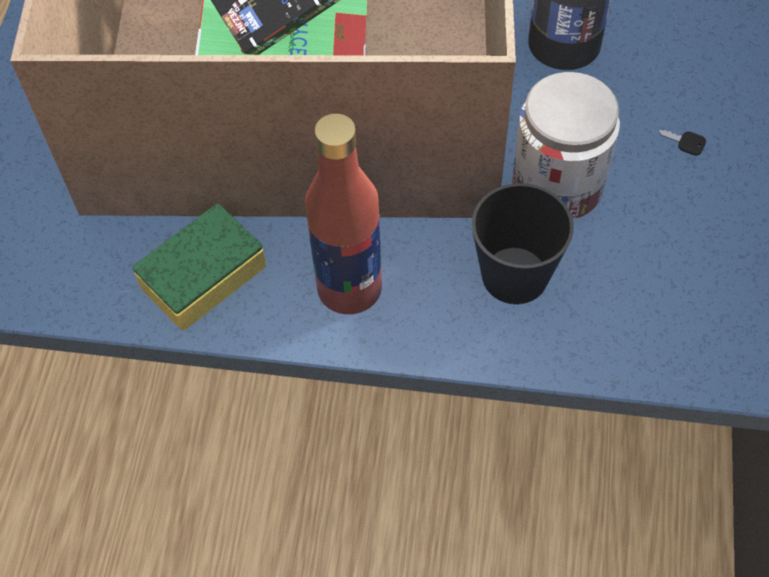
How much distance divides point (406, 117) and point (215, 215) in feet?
0.689

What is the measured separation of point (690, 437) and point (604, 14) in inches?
33.53

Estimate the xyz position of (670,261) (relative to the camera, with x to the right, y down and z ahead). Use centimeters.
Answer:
(26.5, -2.5, 106.9)

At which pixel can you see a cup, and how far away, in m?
(520, 239), 1.065 m

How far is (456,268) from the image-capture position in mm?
1070

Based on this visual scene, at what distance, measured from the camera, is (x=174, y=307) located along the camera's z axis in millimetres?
1011

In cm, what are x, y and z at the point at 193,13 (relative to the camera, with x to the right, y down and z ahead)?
(-20.4, -29.3, 123.3)

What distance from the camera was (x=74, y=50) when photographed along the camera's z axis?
1069 mm

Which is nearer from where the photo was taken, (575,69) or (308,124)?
(308,124)

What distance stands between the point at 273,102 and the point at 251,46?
109mm

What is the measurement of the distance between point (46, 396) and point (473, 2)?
3.270 feet

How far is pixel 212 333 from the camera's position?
1.041 metres

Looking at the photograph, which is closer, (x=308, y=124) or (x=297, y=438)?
(x=308, y=124)

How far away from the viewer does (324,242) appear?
0.950m

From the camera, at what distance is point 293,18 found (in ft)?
3.388

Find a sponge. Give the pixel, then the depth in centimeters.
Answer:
[199, 266], 103.2 centimeters

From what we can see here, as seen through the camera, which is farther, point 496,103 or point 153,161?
point 153,161

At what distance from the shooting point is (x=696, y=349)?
1.023 metres

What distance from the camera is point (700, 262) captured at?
1068 mm
